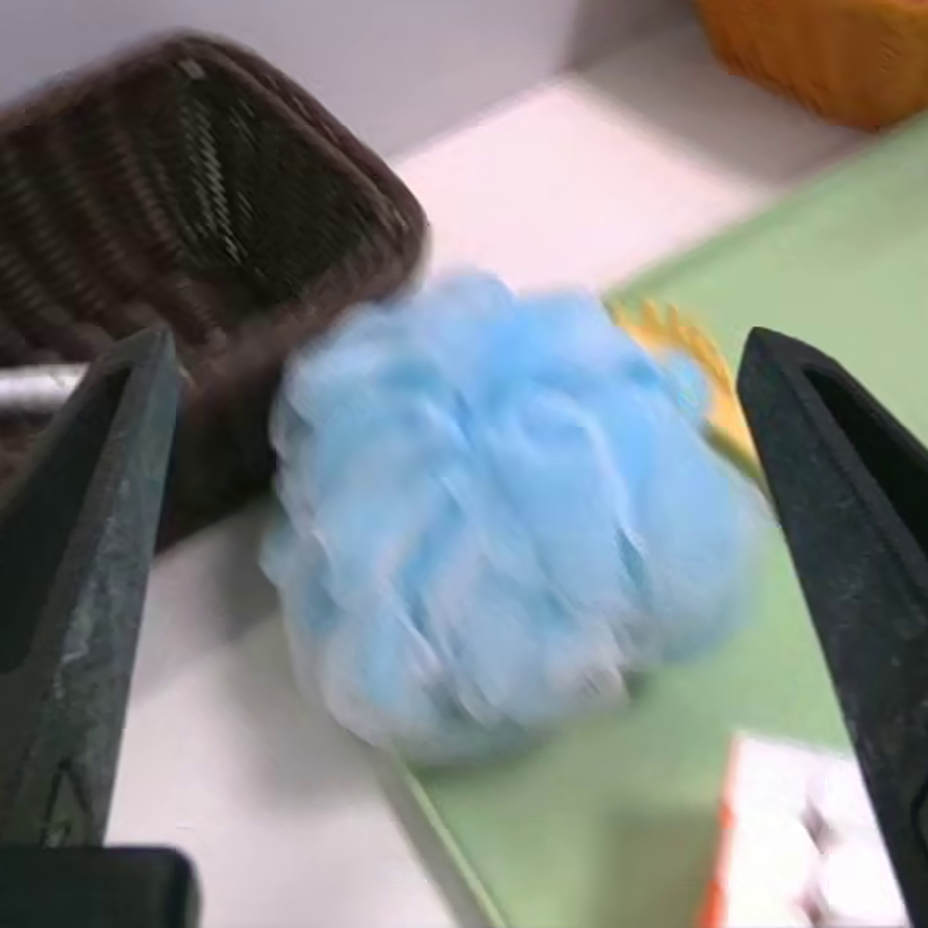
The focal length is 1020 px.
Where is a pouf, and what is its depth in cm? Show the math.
Pixel: (495, 515)
Endpoints: (431, 276), (577, 723)
Apparent span = sqrt((577 - 431)^2 + (723 - 276)^2) = 470 px
Real span: about 11.9 cm
Distance from the camera = focal length * real span / apparent span = 1020 * 11.9 / 470 = 25.8 cm
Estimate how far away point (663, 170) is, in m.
0.464
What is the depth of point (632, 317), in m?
0.395
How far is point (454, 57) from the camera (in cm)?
49.8
